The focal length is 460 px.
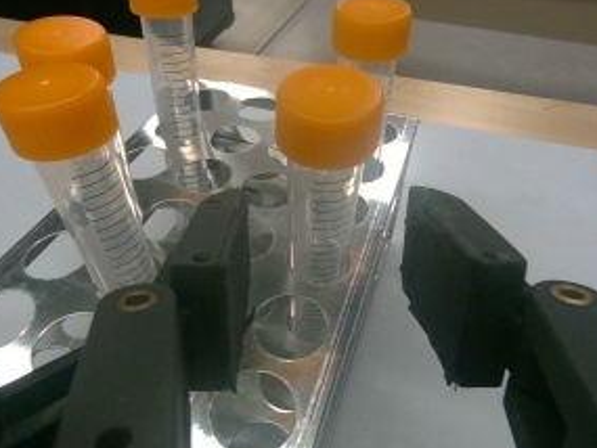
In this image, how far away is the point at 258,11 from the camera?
229.8 centimetres

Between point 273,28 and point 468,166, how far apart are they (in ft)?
6.860

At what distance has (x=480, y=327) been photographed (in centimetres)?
7.8

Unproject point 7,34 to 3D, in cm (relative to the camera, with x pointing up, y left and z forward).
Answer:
(19.3, 29.6, 45.9)

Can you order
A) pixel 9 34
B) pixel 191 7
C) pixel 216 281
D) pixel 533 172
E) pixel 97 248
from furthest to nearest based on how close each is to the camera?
pixel 9 34
pixel 533 172
pixel 191 7
pixel 97 248
pixel 216 281

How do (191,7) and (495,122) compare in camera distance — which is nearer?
(191,7)

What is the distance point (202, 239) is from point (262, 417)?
43 millimetres

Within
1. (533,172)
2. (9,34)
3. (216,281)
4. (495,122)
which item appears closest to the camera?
(216,281)

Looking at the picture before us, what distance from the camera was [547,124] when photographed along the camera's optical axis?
35.6 centimetres

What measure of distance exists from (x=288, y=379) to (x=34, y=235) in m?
0.089

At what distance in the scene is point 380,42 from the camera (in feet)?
0.395

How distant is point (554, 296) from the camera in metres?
0.072

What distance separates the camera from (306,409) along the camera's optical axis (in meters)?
0.101

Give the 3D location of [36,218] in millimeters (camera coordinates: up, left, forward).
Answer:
(3, 143, 246)

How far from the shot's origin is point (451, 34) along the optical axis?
2.125 m

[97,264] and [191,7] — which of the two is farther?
[191,7]

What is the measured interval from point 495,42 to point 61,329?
2.337 metres

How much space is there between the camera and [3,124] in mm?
83

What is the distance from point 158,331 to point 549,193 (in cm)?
26.7

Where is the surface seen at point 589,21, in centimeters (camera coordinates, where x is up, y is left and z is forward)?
(53.3, -76.7, 120.6)

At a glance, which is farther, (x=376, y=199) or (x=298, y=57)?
(x=298, y=57)

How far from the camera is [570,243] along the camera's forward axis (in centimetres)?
24.1

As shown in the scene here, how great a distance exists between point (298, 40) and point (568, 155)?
1.950 metres
